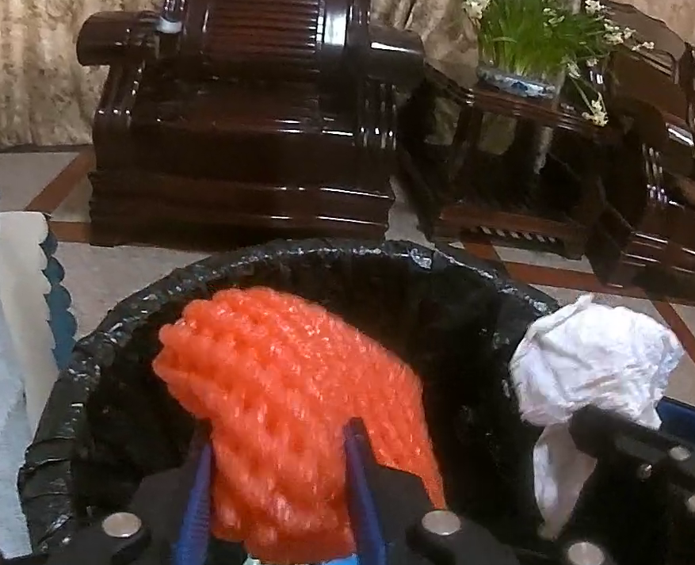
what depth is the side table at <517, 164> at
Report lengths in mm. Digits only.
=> 1965
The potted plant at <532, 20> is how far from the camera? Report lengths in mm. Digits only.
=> 1185
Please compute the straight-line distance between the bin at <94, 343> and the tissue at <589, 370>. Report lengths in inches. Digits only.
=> 8.9
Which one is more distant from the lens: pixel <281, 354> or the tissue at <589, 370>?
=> tissue at <589, 370>
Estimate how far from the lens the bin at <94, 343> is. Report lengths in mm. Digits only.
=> 222
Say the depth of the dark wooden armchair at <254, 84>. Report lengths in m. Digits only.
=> 1.509
